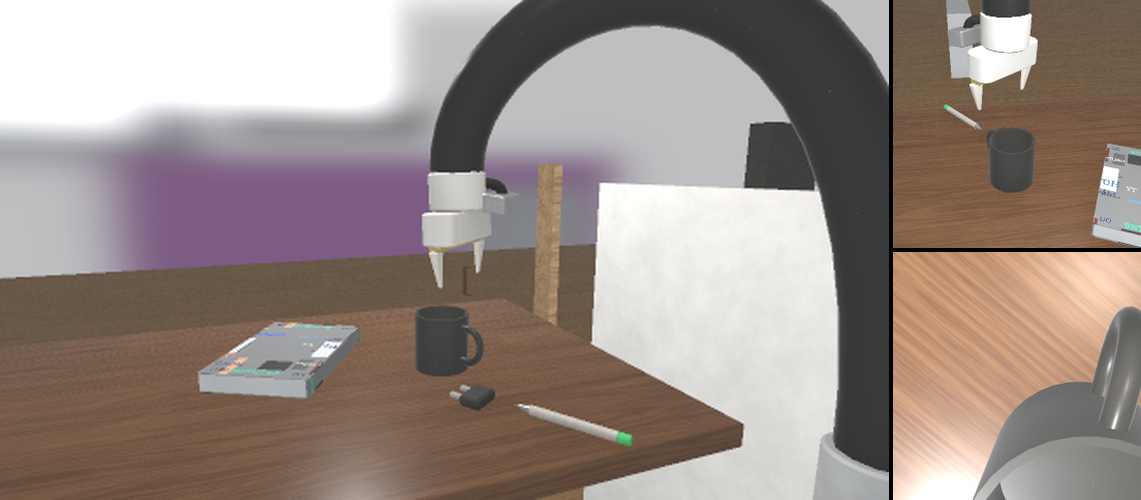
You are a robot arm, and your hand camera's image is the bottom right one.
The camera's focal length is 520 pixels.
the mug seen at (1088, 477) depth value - 22.7 centimeters
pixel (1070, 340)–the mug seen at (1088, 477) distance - 6.1 centimeters
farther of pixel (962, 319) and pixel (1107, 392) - pixel (962, 319)
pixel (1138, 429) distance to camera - 16.8 centimeters
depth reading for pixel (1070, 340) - 22.1 centimeters
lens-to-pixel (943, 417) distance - 23.2 centimeters
